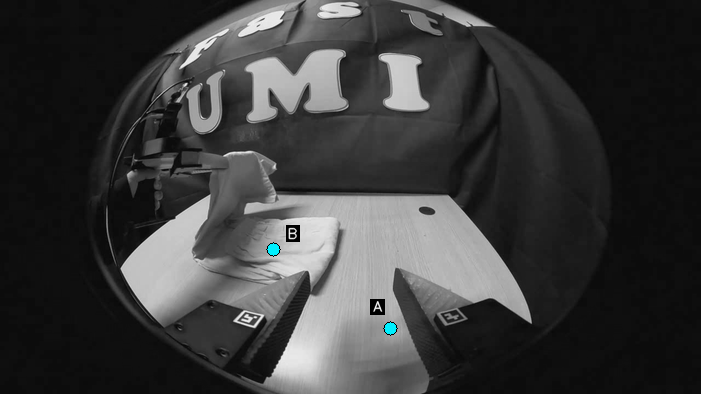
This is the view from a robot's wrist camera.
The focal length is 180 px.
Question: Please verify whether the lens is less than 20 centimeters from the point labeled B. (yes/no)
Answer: No.

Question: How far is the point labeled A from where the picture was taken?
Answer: About 19.9 centimeters.

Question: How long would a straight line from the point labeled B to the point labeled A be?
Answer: About 29.4 centimeters.

